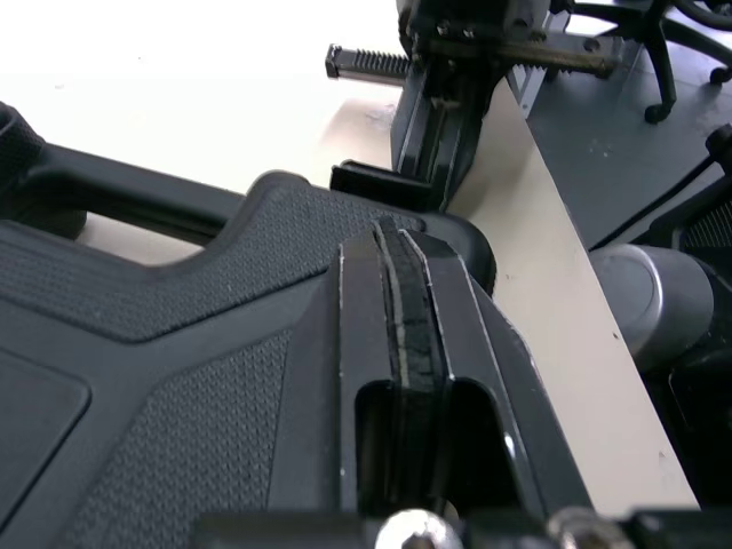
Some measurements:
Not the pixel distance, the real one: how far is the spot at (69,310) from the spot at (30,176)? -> It comes to 89 millimetres.
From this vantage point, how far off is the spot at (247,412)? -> I'd say 70 millimetres.
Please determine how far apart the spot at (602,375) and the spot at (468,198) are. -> It comes to 81 millimetres.
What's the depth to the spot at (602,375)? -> It's about 134 millimetres away.
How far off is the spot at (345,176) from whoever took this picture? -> Looks like 144 millimetres.
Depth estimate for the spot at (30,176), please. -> The camera is 147 millimetres from the spot at (30,176).
